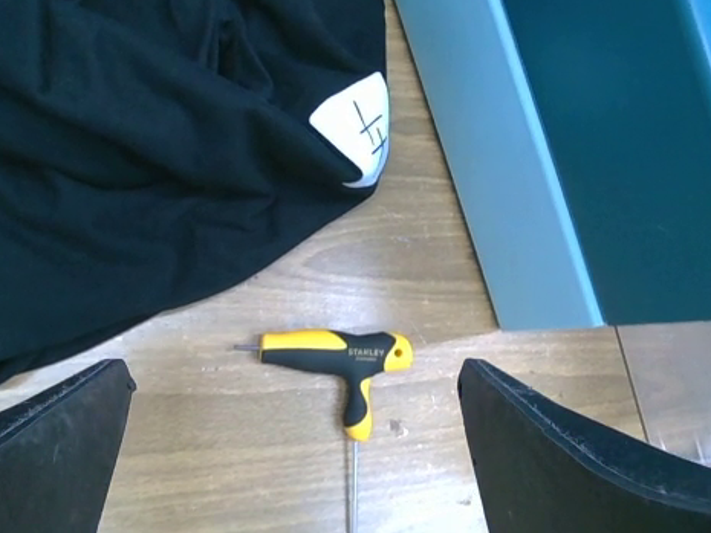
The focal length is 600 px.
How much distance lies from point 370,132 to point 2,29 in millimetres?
147

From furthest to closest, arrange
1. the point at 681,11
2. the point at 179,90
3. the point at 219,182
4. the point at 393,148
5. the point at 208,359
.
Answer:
the point at 393,148, the point at 208,359, the point at 219,182, the point at 179,90, the point at 681,11

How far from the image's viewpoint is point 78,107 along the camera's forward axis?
0.209 m

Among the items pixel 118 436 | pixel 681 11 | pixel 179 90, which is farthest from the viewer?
pixel 179 90

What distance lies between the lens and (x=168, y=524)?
0.271 metres

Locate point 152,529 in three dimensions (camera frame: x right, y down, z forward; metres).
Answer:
(-0.096, 0.124, 0.268)

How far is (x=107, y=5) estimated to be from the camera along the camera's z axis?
25.1 cm

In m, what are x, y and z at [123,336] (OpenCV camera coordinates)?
(-0.110, 0.033, 0.276)

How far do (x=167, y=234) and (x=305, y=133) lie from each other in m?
0.078

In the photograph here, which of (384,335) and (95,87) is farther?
(384,335)

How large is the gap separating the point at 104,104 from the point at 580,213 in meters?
0.194

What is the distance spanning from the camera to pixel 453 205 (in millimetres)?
345

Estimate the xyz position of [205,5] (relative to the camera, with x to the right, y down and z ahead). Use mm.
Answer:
(-62, -108, 249)

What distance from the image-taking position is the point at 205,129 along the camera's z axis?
0.229 m

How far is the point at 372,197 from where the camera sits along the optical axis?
1.077 ft

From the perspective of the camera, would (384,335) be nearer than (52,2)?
No

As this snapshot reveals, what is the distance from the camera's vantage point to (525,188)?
284 mm

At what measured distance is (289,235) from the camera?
0.293m

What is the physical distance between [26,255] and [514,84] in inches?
8.62

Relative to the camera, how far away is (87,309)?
0.240 meters

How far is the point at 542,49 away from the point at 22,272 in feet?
0.752

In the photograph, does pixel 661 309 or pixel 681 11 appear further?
pixel 661 309

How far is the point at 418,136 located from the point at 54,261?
0.202 meters
